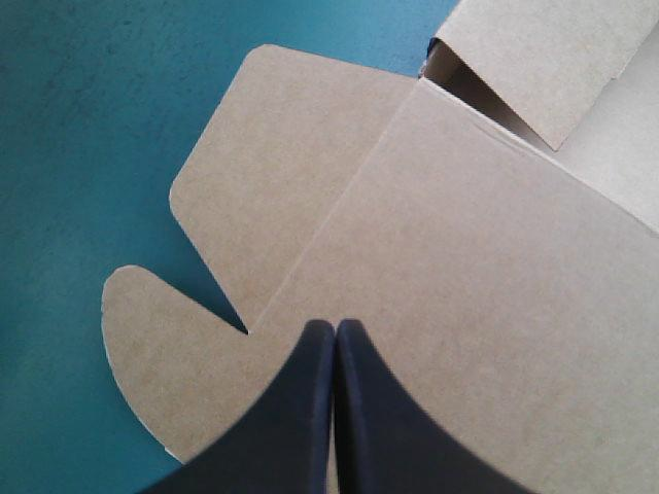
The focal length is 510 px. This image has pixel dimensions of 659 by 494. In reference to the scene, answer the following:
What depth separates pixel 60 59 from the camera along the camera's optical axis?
39.7 centimetres

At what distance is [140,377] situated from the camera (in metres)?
0.340

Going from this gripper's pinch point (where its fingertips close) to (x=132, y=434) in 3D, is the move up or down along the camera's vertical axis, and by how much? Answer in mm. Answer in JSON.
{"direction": "down", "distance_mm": 109}

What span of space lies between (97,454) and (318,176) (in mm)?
236

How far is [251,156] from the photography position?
329 mm

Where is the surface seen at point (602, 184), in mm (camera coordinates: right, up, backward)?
(187, 26, -349)

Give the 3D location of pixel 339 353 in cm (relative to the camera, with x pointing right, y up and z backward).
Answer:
(0.2, -2.6, -10.0)

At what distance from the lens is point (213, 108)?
38.0 centimetres

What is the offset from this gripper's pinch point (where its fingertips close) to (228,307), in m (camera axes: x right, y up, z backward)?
(-0.071, -0.026, -0.231)

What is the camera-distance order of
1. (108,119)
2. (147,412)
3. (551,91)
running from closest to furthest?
(551,91) → (147,412) → (108,119)

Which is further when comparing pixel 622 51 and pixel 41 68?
pixel 41 68

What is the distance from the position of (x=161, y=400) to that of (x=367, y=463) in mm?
301

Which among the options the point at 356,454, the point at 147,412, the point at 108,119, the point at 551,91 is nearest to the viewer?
the point at 356,454

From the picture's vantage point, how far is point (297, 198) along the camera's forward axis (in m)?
0.308

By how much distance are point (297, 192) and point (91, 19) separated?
237 millimetres

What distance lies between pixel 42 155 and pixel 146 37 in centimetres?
11.9

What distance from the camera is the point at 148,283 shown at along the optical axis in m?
0.346

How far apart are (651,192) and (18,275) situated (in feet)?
1.455

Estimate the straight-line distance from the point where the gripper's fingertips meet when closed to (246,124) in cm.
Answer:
24.2

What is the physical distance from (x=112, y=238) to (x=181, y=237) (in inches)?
1.96

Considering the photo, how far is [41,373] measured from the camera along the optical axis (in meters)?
0.352

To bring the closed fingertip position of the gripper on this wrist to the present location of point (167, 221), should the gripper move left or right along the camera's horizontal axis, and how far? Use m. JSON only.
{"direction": "left", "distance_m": 0.117}

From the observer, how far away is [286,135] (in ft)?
1.053

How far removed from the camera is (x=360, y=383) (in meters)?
0.089

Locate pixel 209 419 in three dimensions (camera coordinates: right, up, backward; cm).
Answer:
(-7.3, -12.1, -31.7)

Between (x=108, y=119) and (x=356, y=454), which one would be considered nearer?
(x=356, y=454)

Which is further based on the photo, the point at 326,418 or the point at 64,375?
the point at 64,375
